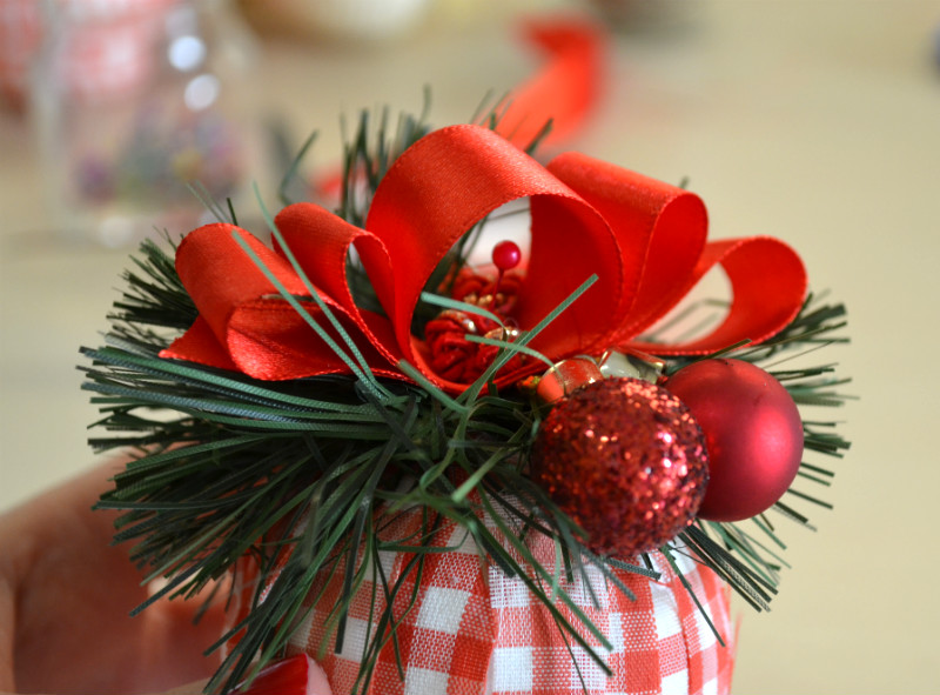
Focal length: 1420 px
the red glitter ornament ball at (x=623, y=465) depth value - 19.7 cm.
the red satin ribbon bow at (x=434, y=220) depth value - 21.2 cm.
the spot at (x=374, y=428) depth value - 21.8 cm.
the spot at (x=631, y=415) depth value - 19.9 cm.
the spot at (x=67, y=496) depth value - 28.5 cm.
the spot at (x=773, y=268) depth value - 24.3 cm.
